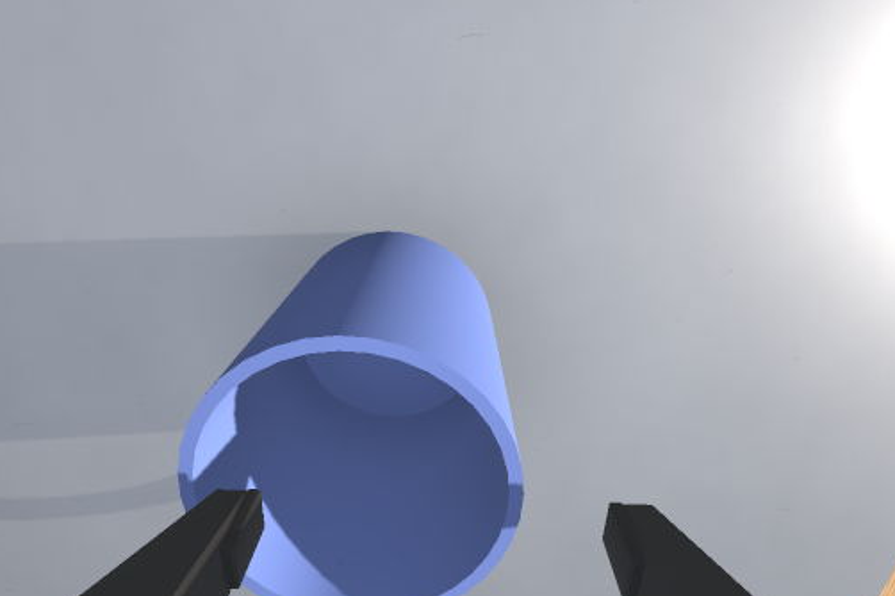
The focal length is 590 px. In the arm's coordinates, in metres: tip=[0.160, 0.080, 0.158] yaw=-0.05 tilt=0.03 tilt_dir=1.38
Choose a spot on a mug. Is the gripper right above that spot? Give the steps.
Mug: pixel (368, 438)
Going straight down, the gripper lands at: (440, 333)
Gap right in the image ≈ -0.024 m
Gap up in the image ≈ -0.032 m
Image right, in the arm's axes = (cos(yaw), sin(yaw)) = (cos(-0.05), sin(-0.05)) = (0.999, -0.050)
Image up, in the arm's axes = (-sin(yaw), cos(yaw)) = (0.050, 0.999)
Move = gap right · image right + gap up · image up = -0.024 · (0.999, -0.050) + (-0.032) · (0.050, 0.999) = (-0.026, -0.031) m
New position = tip + move = (0.160, 0.080) + (-0.026, -0.031) = (0.134, 0.049) m
Length of the move = √((-0.026)² + (-0.031)²) = 0.040 m
Lined up (within 0.02 m)? 0.040 ≥ 0.02, so no
